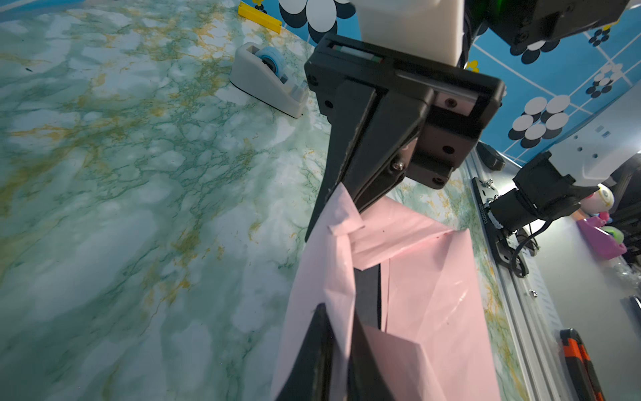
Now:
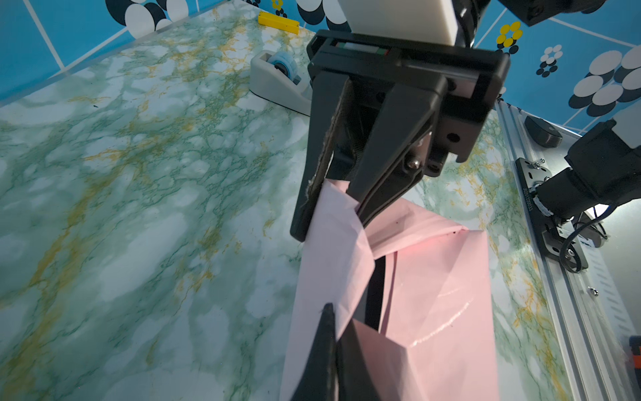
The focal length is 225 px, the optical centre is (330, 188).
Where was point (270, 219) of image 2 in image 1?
[256, 221]
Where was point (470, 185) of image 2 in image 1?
[439, 198]
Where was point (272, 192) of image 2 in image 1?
[258, 193]
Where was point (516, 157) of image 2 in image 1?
[472, 176]
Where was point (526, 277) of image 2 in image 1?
[486, 282]
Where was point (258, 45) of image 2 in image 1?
[238, 36]
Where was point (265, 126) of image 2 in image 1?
[248, 121]
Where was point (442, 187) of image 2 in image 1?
[417, 199]
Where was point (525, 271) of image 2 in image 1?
[485, 276]
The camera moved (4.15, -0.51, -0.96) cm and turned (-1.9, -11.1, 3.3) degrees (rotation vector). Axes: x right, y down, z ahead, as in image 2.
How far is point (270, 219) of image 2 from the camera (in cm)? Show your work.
In image 1: (256, 221)
Lens distortion: small
Without the rotation = (256, 221) rotated by (1.9, 11.1, -3.3) degrees = (304, 215)
Shift in x = 304 - 270 = 34 px
Pixels from centre = 304 - 330 = -26 px
Depth = (focal length * move right - pixels from centre * move ahead) / shift = (225 * 4.15 - (-26) * (-0.96)) / 34 = (933.75 - 24.96) / 34 = 908.79 / 34 = 26.7 cm
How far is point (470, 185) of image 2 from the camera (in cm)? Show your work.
In image 1: (439, 198)
Lens distortion: small
Without the rotation = (439, 198) rotated by (1.9, 11.1, -3.3) degrees = (499, 183)
Shift in x = 499 - 470 = 29 px
Pixels from centre = 499 - 330 = 169 px
Depth = (focal length * move right - pixels from centre * move ahead) / shift = (225 * 4.15 - 169 * (-0.96)) / 29 = (933.75 - (-162.24)) / 29 = 1095.99 / 29 = 37.8 cm
